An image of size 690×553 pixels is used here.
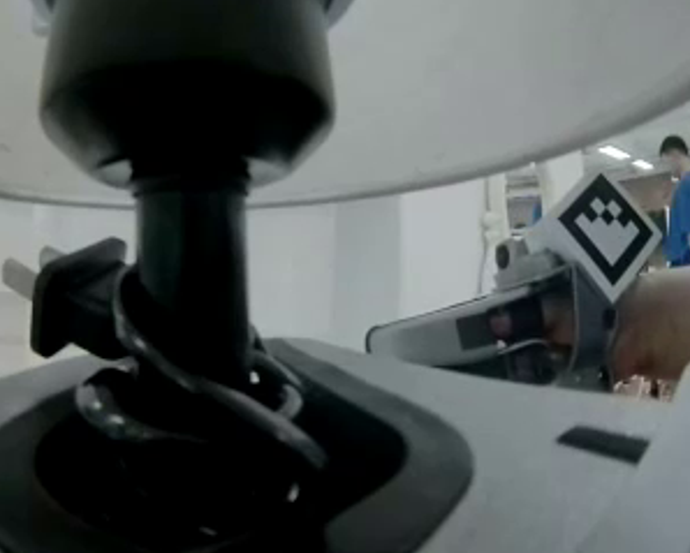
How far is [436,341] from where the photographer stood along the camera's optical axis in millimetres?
242

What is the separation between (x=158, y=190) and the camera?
0.062 m

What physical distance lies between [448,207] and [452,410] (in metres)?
1.315

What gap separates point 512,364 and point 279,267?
0.712 m

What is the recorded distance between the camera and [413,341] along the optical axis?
0.802 ft

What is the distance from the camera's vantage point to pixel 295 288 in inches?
36.83

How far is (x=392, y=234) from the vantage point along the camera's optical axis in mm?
834

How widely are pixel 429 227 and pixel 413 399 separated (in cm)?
122.3

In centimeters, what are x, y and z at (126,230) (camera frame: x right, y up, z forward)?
(-47.2, 8.4, 66.2)

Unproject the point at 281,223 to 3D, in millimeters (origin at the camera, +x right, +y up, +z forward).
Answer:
(-160, 134, 895)

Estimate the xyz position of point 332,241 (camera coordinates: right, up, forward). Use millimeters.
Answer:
(-33, 95, 993)

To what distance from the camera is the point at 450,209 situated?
1.322 meters

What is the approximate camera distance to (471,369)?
0.252m

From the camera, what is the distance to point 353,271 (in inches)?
37.06

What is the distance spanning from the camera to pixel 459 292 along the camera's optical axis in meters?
1.379
